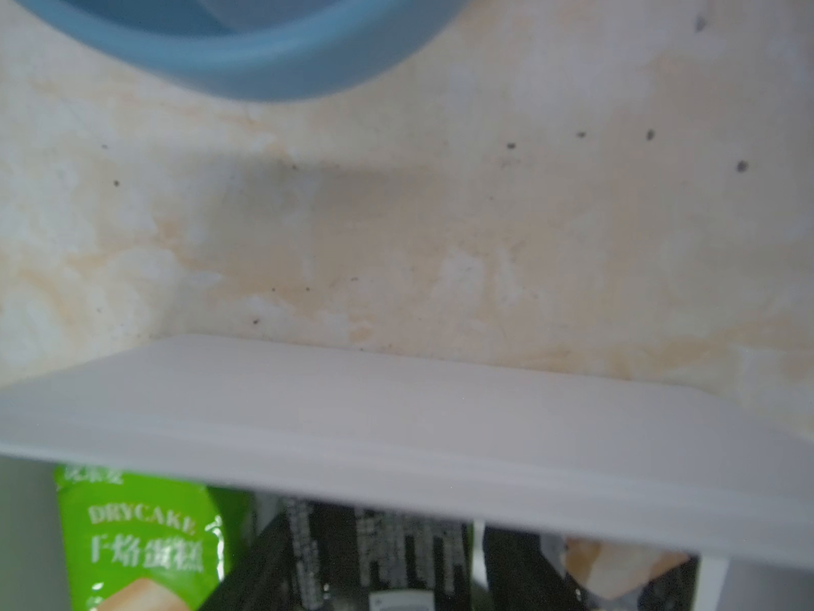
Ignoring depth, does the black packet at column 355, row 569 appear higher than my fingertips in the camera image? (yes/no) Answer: No.
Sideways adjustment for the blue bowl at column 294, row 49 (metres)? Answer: Left by 0.015 m.
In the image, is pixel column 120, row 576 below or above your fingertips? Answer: Below.
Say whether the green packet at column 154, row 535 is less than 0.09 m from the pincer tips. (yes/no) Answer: Yes.
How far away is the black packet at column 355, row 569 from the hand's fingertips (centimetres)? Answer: 2.0 cm.
